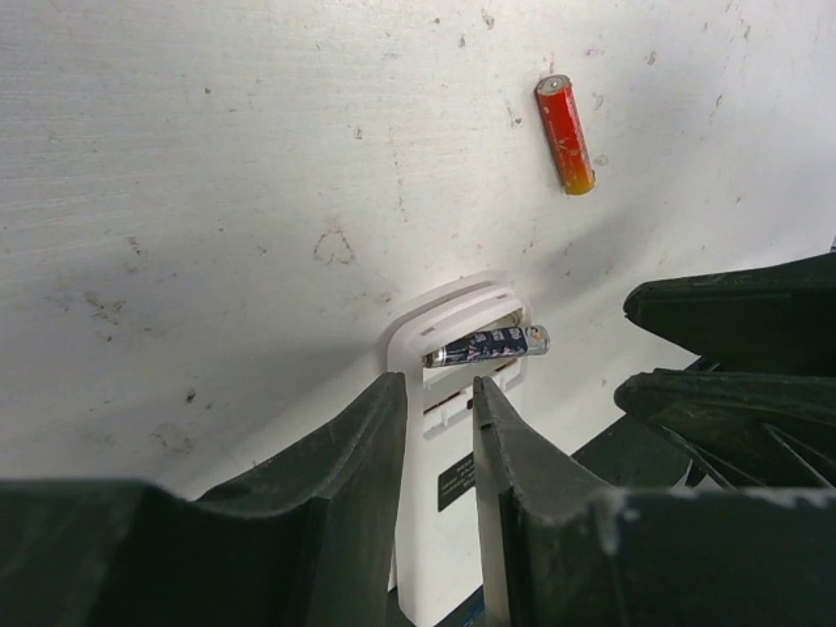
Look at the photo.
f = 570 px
Query: To pass between the white remote control and the reddish battery seen at x=564, y=132 without going around either, which side of the reddish battery seen at x=564, y=132 should the fingers skim past, right or left?
A: right
B: left
Result: B
Query: With y measured downward from the top of the image, whose center has the lower y number, the white remote control or the reddish battery seen at x=564, y=132?
A: the white remote control
B: the reddish battery
Result: B
Query: Which side of the reddish battery seen at x=564, y=132 needs a block so the white remote control can't slide sideways into it, right or left, from the camera's view?
A: right
B: left
Result: B
